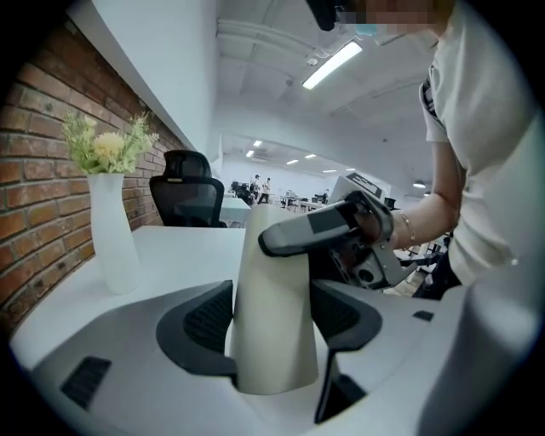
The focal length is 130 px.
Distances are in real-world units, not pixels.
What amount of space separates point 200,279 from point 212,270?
48 millimetres

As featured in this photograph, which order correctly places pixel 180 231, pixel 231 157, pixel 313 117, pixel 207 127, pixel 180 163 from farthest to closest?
pixel 231 157 > pixel 313 117 > pixel 207 127 > pixel 180 163 > pixel 180 231

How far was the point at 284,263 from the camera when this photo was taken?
100 mm

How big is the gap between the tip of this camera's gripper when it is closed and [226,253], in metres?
0.356

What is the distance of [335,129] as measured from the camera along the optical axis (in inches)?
119.85

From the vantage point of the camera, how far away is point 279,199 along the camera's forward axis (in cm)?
571.6

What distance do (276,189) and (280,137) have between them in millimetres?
2892

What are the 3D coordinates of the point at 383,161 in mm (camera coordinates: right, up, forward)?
(3897, 1979, 3487)

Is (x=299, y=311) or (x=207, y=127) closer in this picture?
(x=299, y=311)

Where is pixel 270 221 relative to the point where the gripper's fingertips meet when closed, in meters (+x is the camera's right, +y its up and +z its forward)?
(-0.010, 0.049, 0.008)

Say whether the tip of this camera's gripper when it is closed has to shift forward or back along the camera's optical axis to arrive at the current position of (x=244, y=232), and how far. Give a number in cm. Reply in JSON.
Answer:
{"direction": "forward", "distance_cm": 52.5}

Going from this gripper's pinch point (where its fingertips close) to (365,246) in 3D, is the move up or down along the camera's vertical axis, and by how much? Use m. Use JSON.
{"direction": "up", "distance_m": 0.021}

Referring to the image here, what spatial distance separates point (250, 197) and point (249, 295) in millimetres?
4713

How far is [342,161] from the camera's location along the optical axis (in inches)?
135.04

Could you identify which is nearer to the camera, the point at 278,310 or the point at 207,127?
the point at 278,310

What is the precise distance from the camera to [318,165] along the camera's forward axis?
5454 mm

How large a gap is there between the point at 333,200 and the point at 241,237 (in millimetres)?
479

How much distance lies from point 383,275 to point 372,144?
5.207 m

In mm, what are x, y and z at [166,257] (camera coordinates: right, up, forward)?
(-327, -124, 320)

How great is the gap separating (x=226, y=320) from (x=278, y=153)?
5.842m

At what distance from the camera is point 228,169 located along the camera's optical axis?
4.949 m

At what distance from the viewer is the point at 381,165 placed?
3.667m

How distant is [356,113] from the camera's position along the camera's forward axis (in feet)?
8.142

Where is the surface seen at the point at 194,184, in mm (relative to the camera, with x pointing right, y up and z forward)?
(-434, 184, 640)

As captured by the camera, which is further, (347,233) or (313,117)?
(313,117)

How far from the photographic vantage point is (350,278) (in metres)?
0.128

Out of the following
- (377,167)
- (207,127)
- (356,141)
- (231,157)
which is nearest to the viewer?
(207,127)
